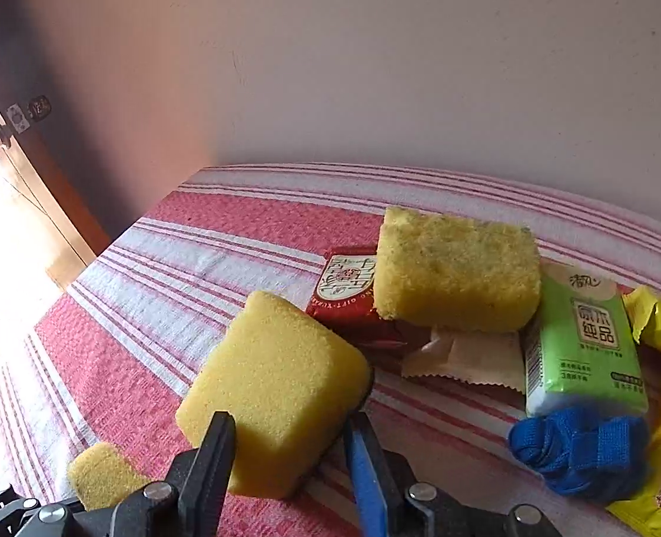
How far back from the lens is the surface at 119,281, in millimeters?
272 millimeters or so.
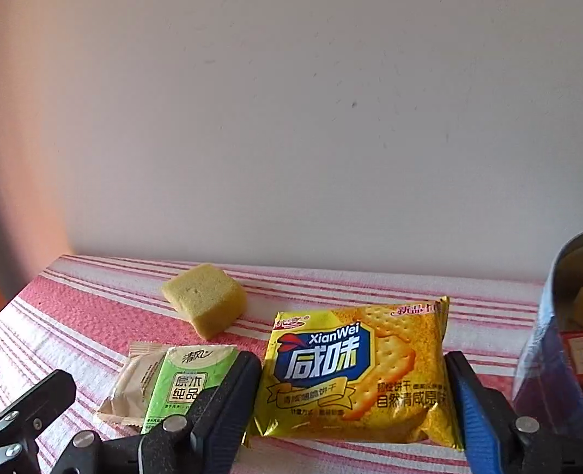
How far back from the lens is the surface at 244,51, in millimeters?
258 millimeters or so.
